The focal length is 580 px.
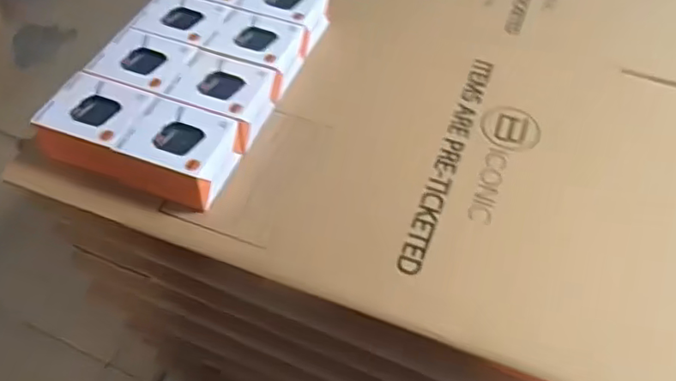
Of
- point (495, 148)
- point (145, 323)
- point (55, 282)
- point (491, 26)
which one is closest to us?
point (495, 148)

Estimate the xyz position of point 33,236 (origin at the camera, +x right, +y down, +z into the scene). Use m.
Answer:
(-0.786, 0.118, 1.493)

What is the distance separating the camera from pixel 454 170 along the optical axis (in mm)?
721

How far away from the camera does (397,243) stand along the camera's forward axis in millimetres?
655

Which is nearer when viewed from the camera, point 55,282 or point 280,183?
point 280,183

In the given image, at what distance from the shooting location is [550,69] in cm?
83.8

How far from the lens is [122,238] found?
0.729 metres

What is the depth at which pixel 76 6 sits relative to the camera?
221.6cm

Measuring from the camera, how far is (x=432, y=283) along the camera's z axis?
63.9cm

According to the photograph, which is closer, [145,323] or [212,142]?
[212,142]

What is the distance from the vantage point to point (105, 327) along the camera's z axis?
56.08 inches

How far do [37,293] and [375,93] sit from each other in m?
1.129

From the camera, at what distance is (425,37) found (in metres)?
0.876

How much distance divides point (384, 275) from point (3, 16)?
1923 mm

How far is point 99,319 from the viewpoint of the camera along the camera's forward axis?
56.22 inches

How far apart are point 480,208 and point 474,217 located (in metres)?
0.015

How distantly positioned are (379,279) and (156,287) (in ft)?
1.120

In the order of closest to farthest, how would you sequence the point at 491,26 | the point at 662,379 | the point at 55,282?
the point at 662,379 → the point at 491,26 → the point at 55,282

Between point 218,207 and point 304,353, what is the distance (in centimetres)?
28.8

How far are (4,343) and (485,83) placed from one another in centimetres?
132.3

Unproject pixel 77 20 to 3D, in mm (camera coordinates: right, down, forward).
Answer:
(-989, -647, 2202)

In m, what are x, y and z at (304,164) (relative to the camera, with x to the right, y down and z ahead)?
(-0.043, -0.033, 0.731)

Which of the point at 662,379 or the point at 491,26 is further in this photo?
the point at 491,26
